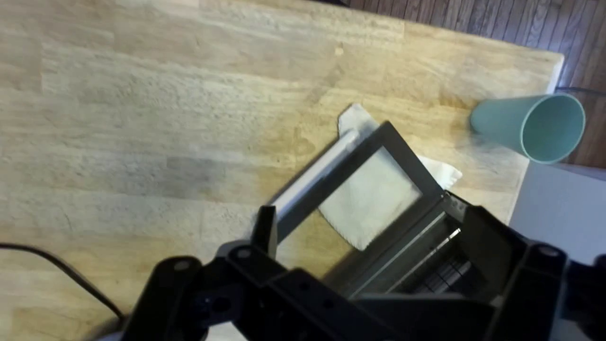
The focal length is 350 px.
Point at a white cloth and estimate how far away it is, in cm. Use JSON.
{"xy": [369, 208], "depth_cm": 54.1}
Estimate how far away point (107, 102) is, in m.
0.452
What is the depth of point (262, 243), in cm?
12.6
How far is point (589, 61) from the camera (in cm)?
144.8
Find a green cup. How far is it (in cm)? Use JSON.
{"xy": [502, 121], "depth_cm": 47.4}
